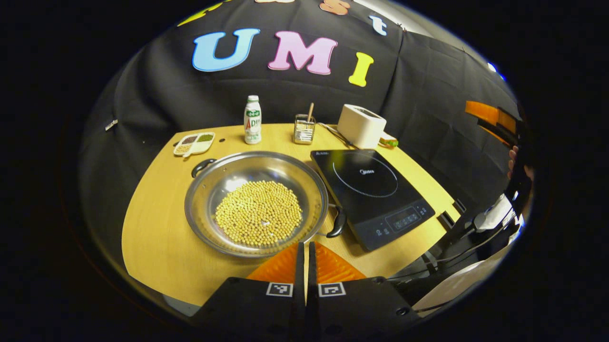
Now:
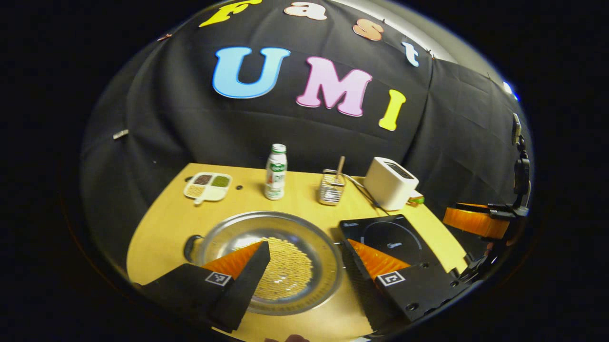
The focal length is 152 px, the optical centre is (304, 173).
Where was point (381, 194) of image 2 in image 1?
[352, 135]
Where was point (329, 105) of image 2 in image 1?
[298, 67]
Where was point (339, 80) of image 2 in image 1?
[306, 46]
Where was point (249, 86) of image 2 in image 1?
[225, 60]
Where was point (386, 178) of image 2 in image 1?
[355, 120]
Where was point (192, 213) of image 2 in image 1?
[181, 166]
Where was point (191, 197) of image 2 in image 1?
[180, 155]
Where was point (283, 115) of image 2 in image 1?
[257, 79]
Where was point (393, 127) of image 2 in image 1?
[363, 83]
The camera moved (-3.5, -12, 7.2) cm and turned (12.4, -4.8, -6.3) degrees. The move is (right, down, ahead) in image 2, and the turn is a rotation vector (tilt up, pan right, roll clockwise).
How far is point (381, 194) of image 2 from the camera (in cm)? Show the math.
In image 1: (352, 135)
Lens distortion: too large to triangulate
Depth: about 54.7 cm
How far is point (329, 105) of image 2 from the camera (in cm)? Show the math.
In image 1: (298, 67)
Lens distortion: too large to triangulate
Depth: about 67.4 cm
